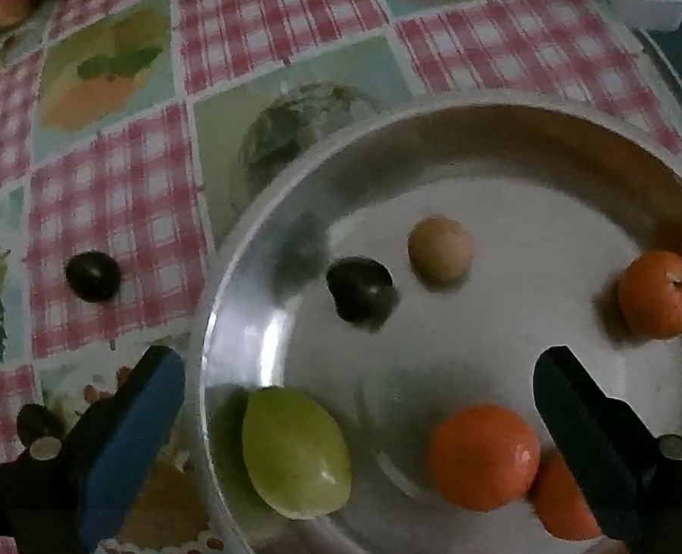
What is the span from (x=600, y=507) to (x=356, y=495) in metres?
0.12

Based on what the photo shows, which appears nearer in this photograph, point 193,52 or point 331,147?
point 331,147

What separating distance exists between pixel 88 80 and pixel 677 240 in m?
0.35

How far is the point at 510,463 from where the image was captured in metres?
0.14

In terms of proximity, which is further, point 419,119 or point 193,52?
point 193,52

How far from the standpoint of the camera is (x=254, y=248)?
0.18 metres

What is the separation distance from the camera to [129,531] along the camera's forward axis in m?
0.19

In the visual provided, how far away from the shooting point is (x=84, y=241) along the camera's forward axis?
230 millimetres

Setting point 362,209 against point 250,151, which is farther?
point 250,151

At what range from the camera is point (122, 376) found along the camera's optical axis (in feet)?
0.68

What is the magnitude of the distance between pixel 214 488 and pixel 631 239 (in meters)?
0.20

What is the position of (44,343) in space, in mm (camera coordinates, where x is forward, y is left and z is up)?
(220, 164, -41)

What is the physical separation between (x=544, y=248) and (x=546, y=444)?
0.272 ft

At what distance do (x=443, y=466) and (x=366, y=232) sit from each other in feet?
0.33

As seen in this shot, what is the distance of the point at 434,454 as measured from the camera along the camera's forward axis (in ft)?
0.51

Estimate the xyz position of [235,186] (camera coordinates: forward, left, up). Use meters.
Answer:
(0.221, 0.052, 0.043)

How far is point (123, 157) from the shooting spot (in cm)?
24.0

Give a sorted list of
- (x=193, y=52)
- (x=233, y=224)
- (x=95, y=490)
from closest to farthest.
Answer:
(x=95, y=490) → (x=233, y=224) → (x=193, y=52)

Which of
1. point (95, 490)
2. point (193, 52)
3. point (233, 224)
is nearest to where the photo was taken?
point (95, 490)

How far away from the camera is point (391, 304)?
0.19 meters

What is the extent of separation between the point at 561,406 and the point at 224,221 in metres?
0.17

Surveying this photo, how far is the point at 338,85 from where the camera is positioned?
0.739 ft

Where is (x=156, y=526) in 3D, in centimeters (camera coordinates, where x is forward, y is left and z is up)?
(18.7, 8.7, -12.0)
